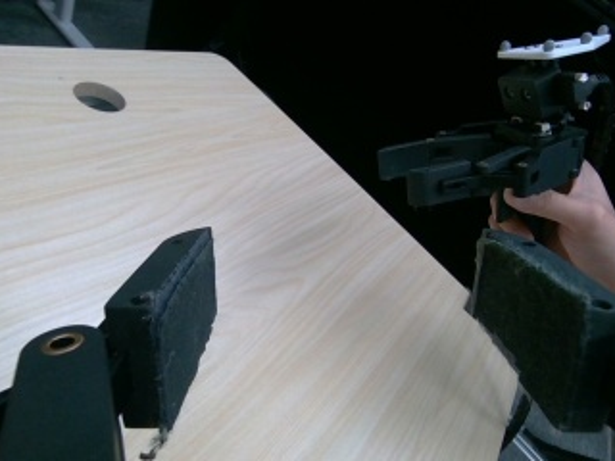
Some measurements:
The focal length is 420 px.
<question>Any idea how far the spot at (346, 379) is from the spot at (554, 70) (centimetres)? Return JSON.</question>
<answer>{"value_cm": 27.2}</answer>
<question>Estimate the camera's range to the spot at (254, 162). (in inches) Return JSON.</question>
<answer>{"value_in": 19.2}</answer>
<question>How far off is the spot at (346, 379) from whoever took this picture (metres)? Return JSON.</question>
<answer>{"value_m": 0.346}</answer>
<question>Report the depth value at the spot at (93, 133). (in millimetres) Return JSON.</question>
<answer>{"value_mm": 390}</answer>
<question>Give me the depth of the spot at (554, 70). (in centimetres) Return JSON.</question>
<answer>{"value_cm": 26.5}</answer>
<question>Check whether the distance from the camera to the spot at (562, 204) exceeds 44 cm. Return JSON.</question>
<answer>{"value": false}</answer>
